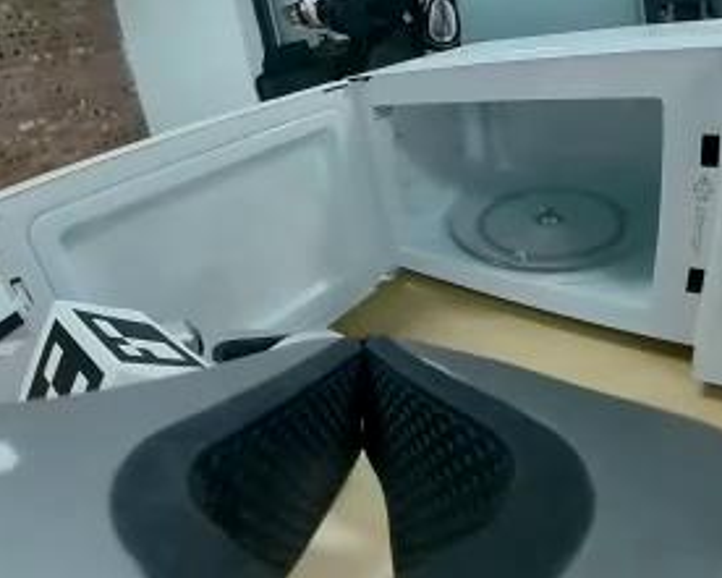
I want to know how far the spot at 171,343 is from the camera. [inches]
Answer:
Approximately 7.2in.
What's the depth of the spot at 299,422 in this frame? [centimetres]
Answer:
It's 9.3cm away.
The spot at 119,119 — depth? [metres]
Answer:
The camera is 2.699m from the spot at 119,119.
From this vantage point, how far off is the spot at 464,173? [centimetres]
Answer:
Close to 55.4cm.
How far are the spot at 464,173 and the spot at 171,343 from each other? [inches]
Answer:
Estimated: 19.0in.
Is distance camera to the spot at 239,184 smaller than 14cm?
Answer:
no
